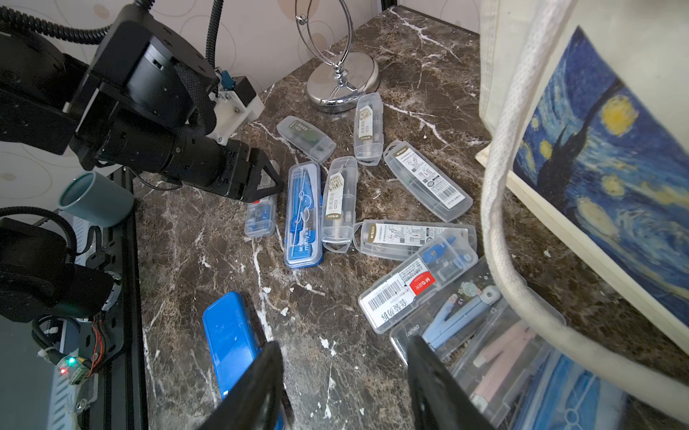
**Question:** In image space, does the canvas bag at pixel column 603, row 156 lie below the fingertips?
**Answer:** No

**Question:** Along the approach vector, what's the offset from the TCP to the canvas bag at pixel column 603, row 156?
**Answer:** 0.090 m

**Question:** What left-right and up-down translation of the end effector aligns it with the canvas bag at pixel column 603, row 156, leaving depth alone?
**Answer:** Right: 0.164 m, up: 0.050 m

